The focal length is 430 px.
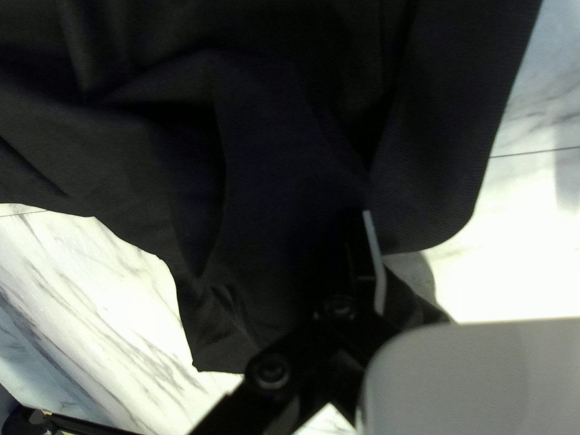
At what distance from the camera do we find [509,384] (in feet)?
0.226

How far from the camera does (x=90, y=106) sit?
191 mm

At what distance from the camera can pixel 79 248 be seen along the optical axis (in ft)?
1.124

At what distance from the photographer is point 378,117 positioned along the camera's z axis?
0.167m

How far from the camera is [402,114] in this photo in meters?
0.157

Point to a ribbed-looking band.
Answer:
(438,161)

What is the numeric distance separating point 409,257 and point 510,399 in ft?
0.501

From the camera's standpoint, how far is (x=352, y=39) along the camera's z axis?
0.157 metres

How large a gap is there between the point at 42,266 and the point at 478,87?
1.215ft

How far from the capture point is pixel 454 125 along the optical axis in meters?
0.151

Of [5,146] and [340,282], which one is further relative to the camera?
[5,146]

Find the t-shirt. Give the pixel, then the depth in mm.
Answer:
(282, 137), 143 mm

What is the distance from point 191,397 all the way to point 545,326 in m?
0.391

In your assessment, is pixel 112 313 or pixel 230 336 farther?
pixel 112 313

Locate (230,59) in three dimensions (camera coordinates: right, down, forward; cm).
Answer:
(-2.1, -5.5, 15.7)

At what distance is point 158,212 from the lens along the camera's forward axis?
0.203 metres

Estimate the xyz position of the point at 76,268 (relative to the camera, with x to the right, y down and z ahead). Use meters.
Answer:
(-0.170, 0.041, 0.360)

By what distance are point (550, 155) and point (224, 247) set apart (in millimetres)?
126

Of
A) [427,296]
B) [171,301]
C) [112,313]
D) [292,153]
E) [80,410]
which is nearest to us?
[292,153]
